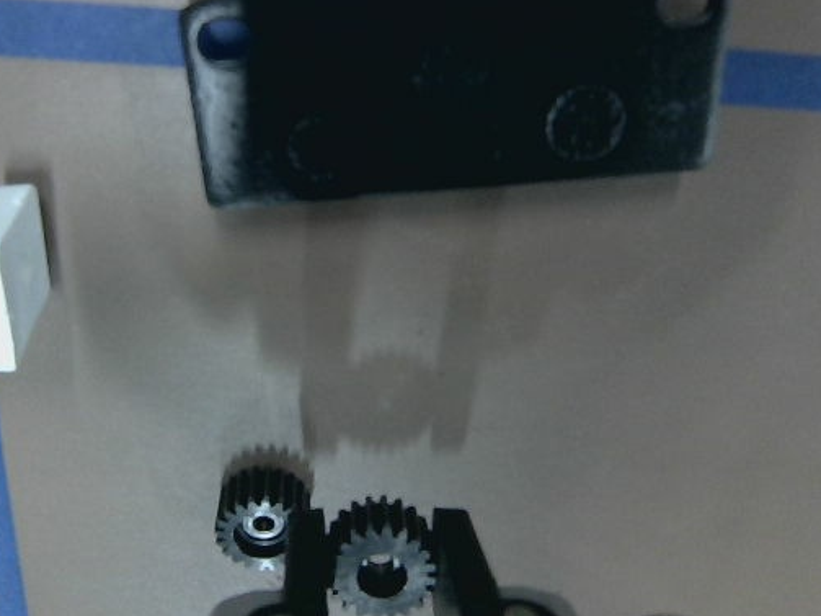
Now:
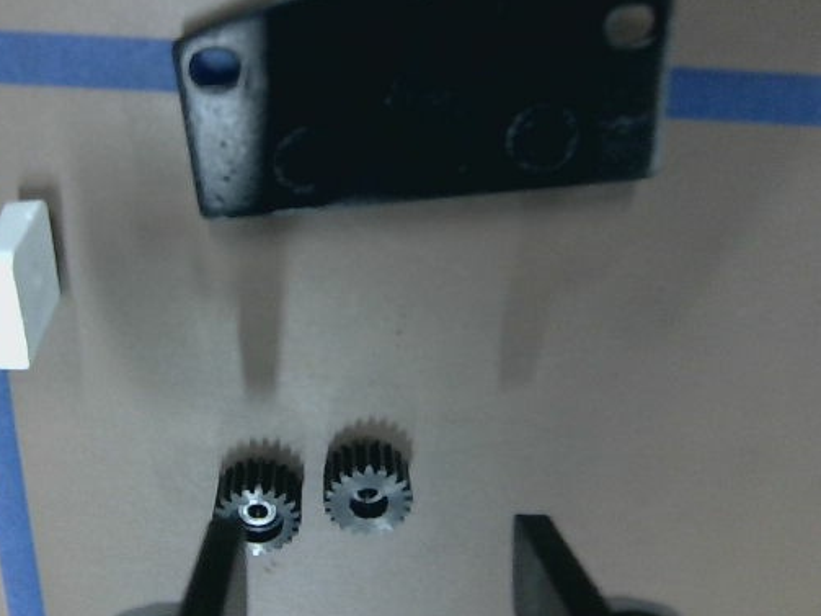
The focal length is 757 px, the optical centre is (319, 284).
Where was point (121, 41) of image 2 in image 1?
[121, 9]
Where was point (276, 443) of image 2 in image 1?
[284, 450]
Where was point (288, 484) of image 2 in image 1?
[296, 494]
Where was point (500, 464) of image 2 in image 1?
[521, 474]
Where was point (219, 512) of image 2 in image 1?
[222, 524]
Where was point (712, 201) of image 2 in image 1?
[760, 195]
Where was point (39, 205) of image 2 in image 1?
[29, 190]
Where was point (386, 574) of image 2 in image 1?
hidden
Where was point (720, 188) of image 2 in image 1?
[769, 181]
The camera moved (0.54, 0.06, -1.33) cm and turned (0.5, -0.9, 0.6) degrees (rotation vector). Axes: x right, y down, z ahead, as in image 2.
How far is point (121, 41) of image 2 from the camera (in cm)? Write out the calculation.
In image 1: (121, 9)
Lens distortion: small
With the camera's turn undone = (121, 9) rotated by (-0.5, 0.9, -0.6) degrees = (131, 20)
Shift in y = 20 − 41 = -21 px
Pixels from centre = 20 − 284 = -264 px
Depth = (focal length × move down − pixels from centre × move ahead) / shift = (757 × 0.06 − (-264) × (-1.33)) / (-21) = (45.42 − 351.12) / (-21) = -305.7 / (-21) = 14.6 cm
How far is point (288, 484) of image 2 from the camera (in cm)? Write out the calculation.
In image 1: (296, 494)
Lens distortion: small
With the camera's turn undone = (296, 494) rotated by (-0.5, 0.9, -0.6) degrees = (310, 501)
Shift in x = 310 − 288 = 22 px
Pixels from centre = 310 − 319 = -9 px
Depth = (focal length × move right − pixels from centre × move ahead) / shift = (757 × 0.54 − (-9) × (-1.33)) / 22 = (408.78 − 11.97) / 22 = 396.81 / 22 = 18.0 cm
